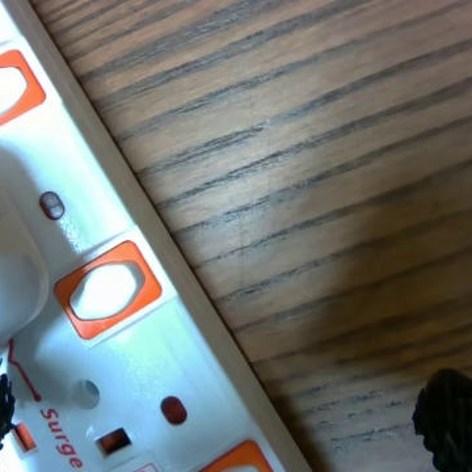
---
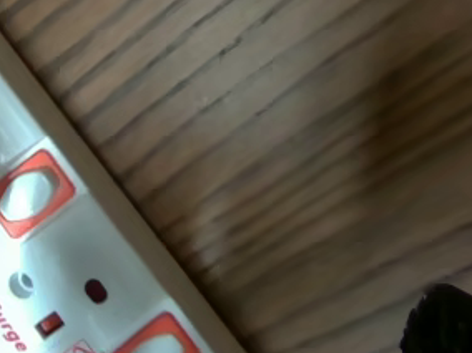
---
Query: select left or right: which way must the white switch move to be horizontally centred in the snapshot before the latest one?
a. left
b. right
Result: b
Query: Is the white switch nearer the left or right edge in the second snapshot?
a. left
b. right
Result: a
